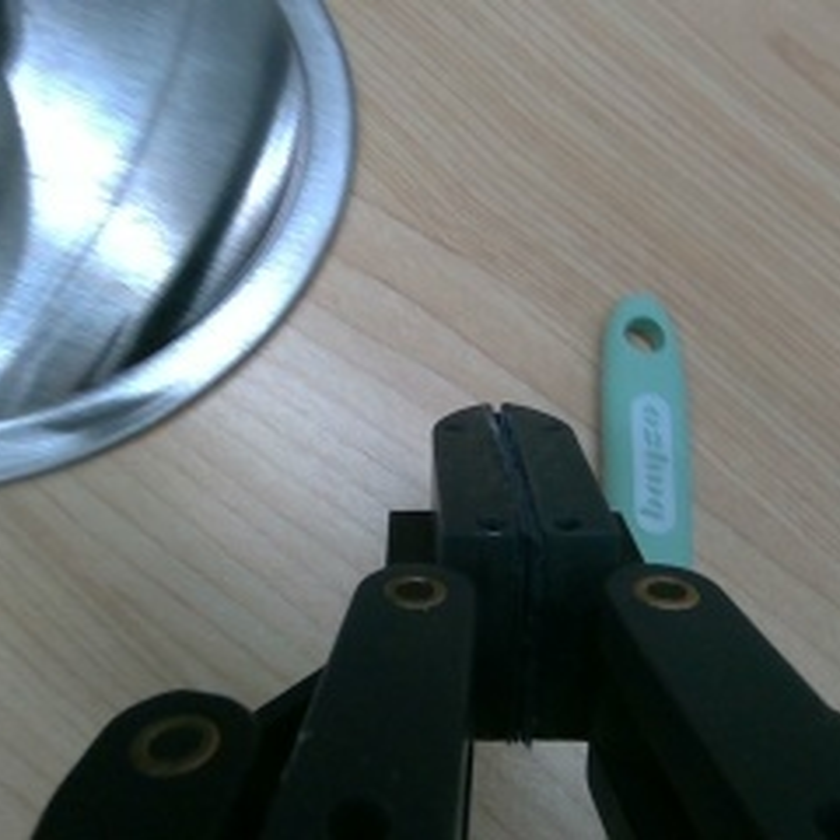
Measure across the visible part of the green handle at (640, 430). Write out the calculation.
Actual size ≈ 1.5 cm
Edges: (603, 430), (687, 430)
Size in the image = 687 - 603 = 84 px
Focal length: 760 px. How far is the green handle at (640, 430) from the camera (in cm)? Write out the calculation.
Distance = focal length × actual size / size in the image = 760 × 1.5 / 84 = 13.6 cm
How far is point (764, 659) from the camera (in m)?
0.06
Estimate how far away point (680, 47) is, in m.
0.17
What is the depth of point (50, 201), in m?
0.14
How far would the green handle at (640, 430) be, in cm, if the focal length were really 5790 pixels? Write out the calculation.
Distance = focal length × actual size / size in the image = 5790 × 1.5 / 84 = 103.4 cm
